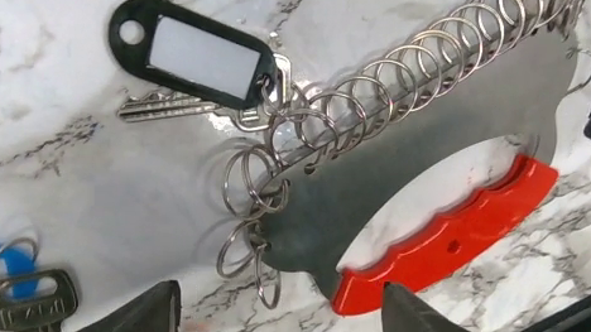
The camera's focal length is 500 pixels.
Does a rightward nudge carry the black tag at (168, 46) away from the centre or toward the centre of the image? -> toward the centre
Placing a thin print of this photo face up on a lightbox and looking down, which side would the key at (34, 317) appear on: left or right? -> left
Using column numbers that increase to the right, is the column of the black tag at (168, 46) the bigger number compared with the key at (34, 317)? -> yes
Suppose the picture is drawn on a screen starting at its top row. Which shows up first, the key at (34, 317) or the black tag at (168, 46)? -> the black tag
